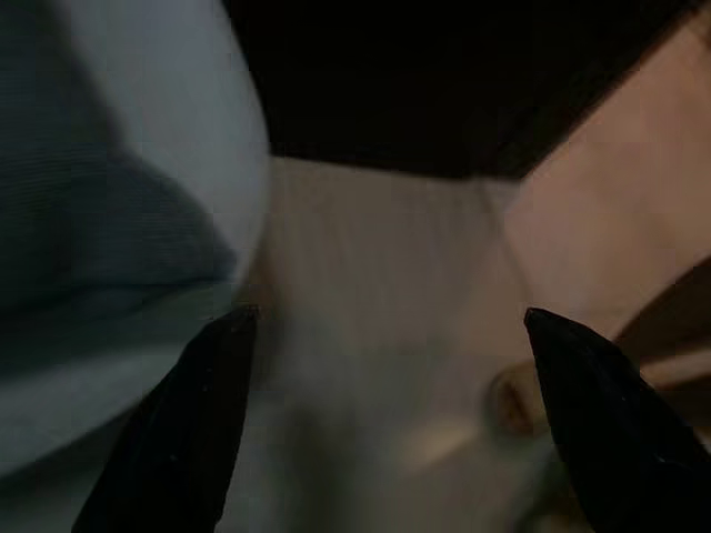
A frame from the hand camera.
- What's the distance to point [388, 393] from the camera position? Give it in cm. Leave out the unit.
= 63
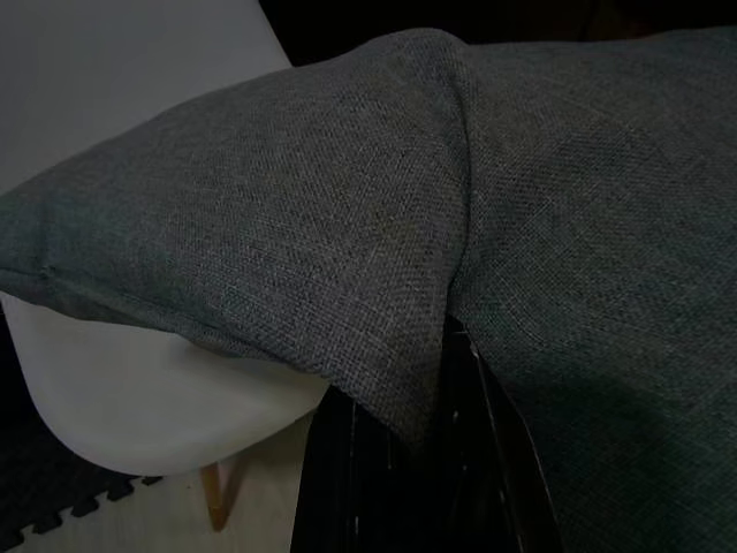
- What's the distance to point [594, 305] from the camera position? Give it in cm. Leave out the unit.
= 9
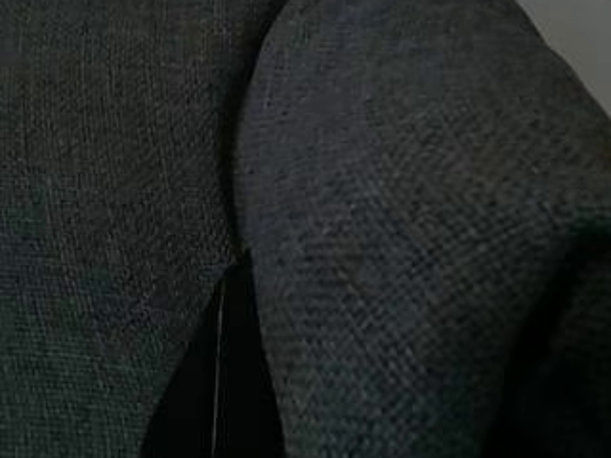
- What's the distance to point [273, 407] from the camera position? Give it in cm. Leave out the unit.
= 7
